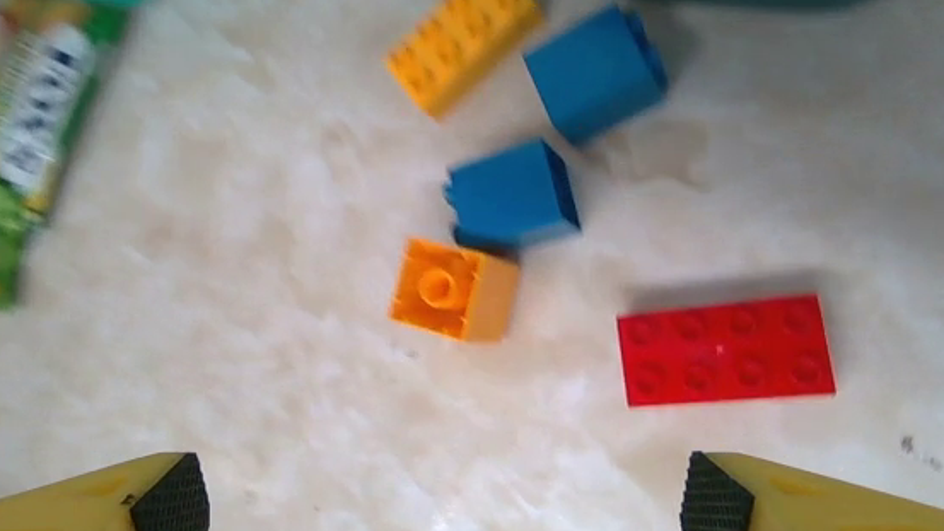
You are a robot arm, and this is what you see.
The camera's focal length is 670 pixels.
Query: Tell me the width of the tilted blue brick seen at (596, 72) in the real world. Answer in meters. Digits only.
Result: 0.043
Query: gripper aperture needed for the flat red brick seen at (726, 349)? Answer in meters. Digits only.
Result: 0.031
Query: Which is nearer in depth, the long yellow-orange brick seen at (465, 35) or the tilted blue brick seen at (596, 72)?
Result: tilted blue brick
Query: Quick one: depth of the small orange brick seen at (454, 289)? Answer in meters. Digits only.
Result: 0.238
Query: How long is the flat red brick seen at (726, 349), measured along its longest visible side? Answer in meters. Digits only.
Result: 0.063
